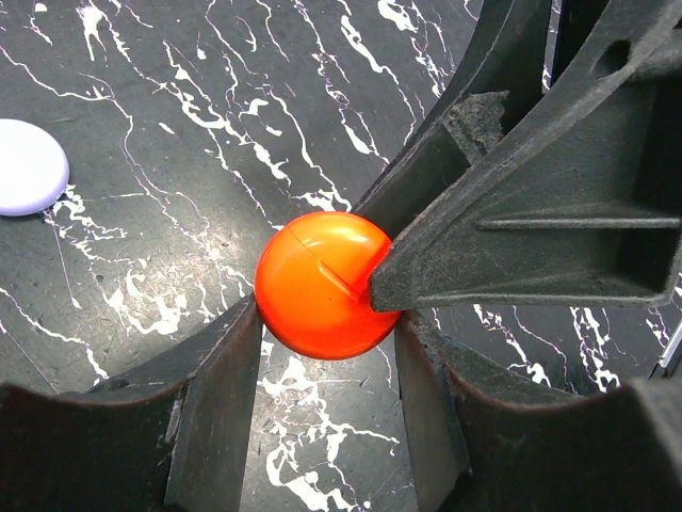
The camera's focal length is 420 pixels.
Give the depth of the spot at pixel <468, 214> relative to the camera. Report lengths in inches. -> The spot at pixel <468, 214> sits about 4 inches away.
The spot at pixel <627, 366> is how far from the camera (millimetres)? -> The depth is 389 millimetres.
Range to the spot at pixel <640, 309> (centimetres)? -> 41 centimetres from the camera.
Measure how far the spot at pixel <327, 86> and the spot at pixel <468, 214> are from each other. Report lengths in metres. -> They're about 0.24 metres apart.
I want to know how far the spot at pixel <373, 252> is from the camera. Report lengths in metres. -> Its depth is about 0.13 metres.
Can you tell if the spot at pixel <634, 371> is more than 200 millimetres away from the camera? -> Yes
